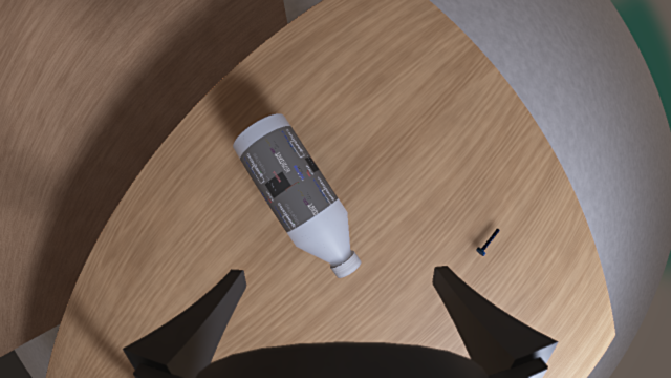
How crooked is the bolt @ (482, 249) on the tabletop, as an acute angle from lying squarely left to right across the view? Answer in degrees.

45 degrees

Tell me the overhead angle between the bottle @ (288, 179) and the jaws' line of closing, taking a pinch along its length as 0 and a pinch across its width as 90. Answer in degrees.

58 degrees

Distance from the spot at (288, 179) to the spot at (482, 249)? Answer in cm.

25.6 centimeters

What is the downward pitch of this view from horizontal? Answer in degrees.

87 degrees

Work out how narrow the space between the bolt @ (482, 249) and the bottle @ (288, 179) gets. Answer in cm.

16.0 centimeters

